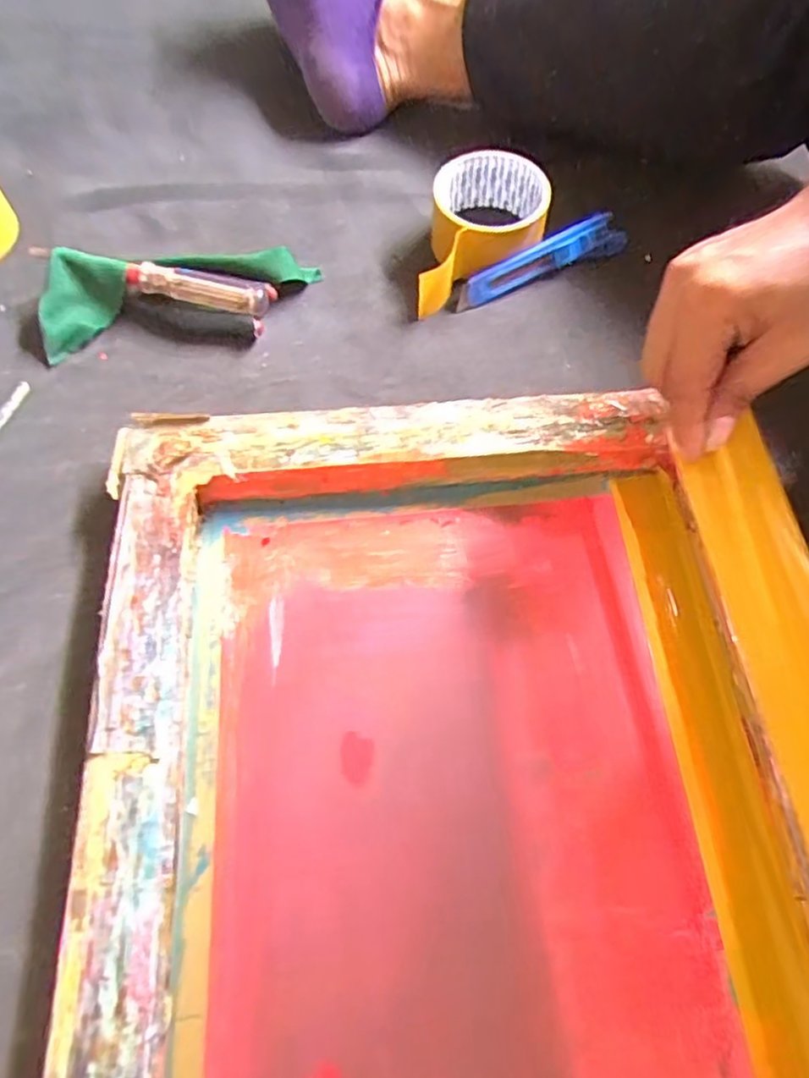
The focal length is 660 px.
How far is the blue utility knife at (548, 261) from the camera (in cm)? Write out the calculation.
Edge pixels: (457, 297), (626, 233)
Real span parallel to the image plane ≈ 13.3 cm
Span in the image = √((626 - 457)² + (297 - 233)²) = 181 px
Depth = focal length × real span / span in the image = 660 × 13.3 / 181 = 48.5 cm
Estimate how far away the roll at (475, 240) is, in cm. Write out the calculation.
Edge pixels: (531, 161), (419, 318)
Real span parallel to the image plane ≈ 14.3 cm
Span in the image = √((531 - 419)² + (318 - 161)²) = 193 px
Depth = focal length × real span / span in the image = 660 × 14.3 / 193 = 48.9 cm
